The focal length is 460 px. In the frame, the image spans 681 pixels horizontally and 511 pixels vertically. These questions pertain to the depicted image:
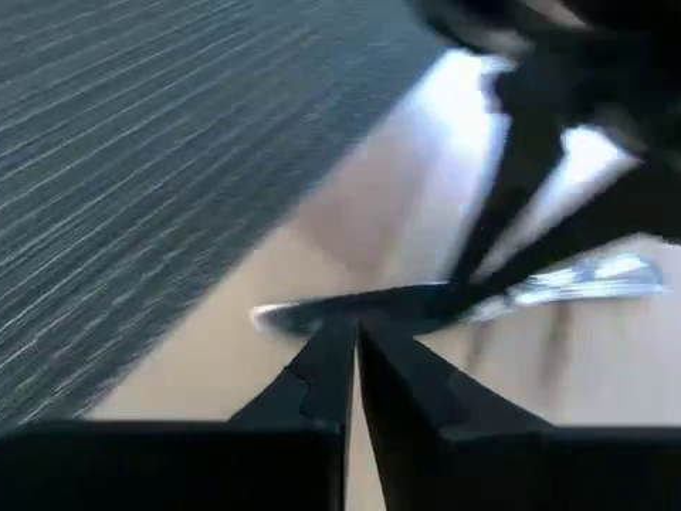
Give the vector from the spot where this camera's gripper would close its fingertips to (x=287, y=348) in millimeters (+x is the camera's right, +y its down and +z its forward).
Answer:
(-19, 10, 38)

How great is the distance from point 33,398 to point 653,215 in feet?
0.572

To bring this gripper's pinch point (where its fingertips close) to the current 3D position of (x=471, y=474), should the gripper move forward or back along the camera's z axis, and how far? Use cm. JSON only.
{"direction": "back", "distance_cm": 6.7}

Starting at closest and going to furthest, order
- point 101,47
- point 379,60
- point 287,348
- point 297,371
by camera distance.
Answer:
point 297,371 → point 287,348 → point 101,47 → point 379,60

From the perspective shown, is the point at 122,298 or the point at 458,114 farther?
the point at 458,114

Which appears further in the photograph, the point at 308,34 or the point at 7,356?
the point at 308,34

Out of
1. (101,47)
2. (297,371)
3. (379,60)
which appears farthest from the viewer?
(379,60)

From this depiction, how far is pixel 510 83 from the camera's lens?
15.2cm

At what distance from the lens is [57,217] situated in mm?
129

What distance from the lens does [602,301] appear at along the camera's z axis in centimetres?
23.3

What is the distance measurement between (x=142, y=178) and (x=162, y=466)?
0.440 feet

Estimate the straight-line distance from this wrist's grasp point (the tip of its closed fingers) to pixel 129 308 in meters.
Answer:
0.064

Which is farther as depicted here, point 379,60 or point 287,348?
point 379,60

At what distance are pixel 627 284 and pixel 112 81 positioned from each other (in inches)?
10.16

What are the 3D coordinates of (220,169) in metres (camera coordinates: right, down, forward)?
(-0.045, -0.032, 0.169)

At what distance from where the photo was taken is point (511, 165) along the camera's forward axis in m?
0.156

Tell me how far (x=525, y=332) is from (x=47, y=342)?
0.176 m

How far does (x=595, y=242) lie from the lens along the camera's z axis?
145mm

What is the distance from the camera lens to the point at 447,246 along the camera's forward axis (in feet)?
0.675

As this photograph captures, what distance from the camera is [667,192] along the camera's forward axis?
5.41 inches

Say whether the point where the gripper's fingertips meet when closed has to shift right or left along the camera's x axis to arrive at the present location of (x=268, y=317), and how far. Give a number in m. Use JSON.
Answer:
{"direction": "left", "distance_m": 0.025}

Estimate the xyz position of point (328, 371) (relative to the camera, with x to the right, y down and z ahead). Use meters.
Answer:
(-0.002, 0.019, 0.074)

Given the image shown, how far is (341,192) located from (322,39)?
0.304ft

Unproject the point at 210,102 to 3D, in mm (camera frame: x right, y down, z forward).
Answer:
(-52, -61, 180)

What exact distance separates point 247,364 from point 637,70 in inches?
5.42

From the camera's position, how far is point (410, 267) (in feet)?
0.627

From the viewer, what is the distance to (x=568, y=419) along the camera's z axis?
0.185 meters
